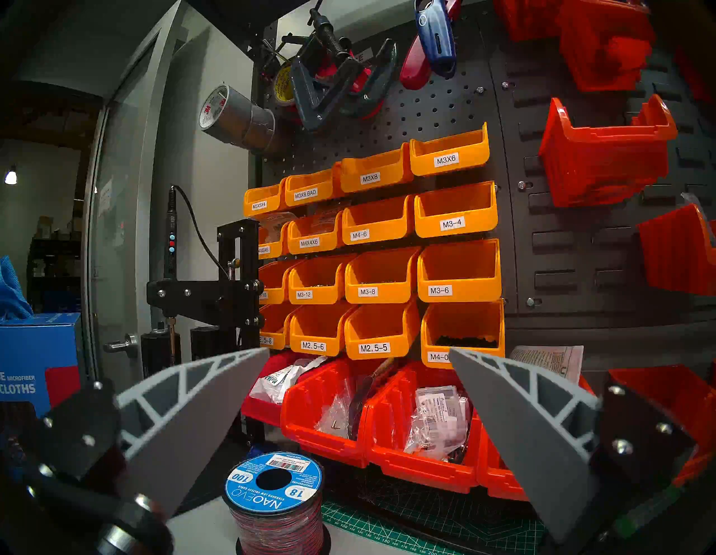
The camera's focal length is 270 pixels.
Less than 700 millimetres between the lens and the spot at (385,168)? Yes.
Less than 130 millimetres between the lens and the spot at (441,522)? No.
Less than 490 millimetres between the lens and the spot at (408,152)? Yes.
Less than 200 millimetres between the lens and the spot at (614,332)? No.
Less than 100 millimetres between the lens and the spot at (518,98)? No.
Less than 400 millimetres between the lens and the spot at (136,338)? No.
